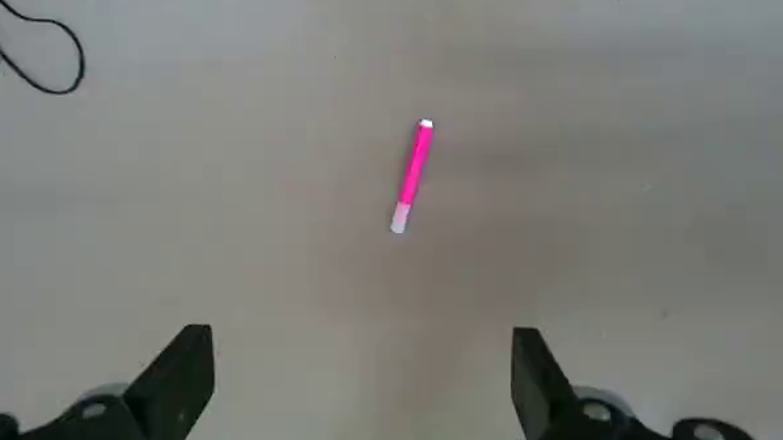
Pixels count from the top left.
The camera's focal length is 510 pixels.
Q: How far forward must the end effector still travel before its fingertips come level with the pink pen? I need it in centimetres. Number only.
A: 41.1
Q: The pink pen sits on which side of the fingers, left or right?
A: right
